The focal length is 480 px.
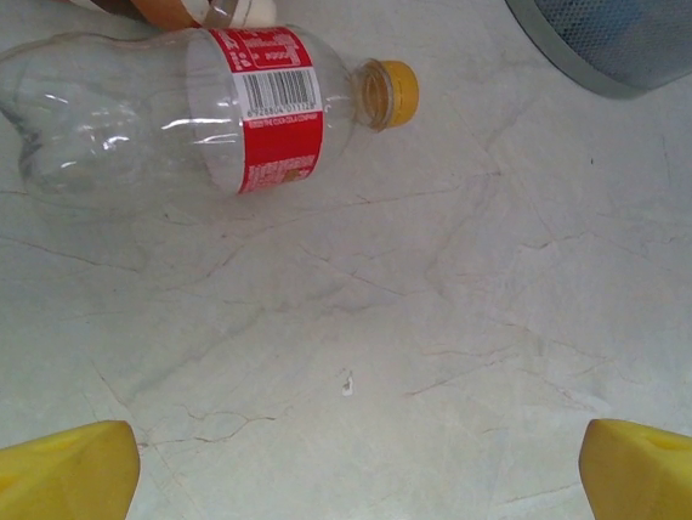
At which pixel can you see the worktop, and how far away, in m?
(459,289), 0.260 m

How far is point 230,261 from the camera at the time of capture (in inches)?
8.21

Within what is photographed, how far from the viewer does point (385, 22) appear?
27.2 centimetres

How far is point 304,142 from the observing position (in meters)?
0.177

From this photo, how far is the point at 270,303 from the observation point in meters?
0.213

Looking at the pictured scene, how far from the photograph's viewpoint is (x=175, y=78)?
0.154 metres

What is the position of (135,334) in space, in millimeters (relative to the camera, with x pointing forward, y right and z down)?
(187, -82, 29)

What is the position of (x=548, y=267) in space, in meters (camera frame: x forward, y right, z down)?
(0.293, 0.126, 0.005)

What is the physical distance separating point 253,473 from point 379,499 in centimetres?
6.2

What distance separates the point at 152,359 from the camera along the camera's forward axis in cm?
18.8

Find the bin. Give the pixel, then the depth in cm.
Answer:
[629, 28], 29.1 cm

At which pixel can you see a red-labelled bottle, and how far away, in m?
(204,113), 0.156 m

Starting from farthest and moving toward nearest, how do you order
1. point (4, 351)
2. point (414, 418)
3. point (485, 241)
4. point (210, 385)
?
point (485, 241) > point (414, 418) > point (210, 385) > point (4, 351)

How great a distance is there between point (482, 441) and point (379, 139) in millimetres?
169

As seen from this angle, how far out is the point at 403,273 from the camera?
246mm

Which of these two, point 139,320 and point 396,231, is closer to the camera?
point 139,320

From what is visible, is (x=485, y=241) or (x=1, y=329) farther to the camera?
(x=485, y=241)

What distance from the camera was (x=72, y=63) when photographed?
146 millimetres

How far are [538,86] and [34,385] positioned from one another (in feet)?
1.077

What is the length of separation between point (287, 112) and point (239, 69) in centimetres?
2.0
